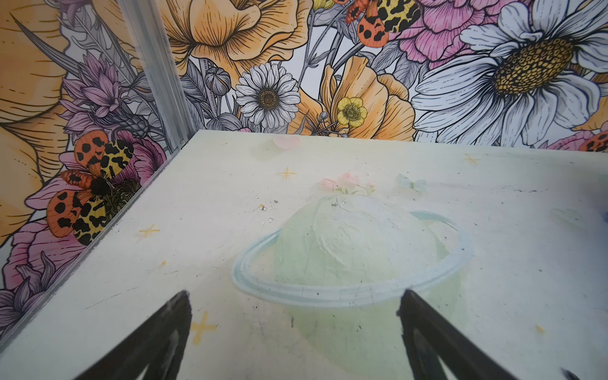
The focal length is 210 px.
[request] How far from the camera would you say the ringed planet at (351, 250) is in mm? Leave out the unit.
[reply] 242
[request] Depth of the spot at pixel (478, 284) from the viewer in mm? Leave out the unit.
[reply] 215
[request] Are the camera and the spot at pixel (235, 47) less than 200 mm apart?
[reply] no
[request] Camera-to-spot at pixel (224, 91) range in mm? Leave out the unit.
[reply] 428
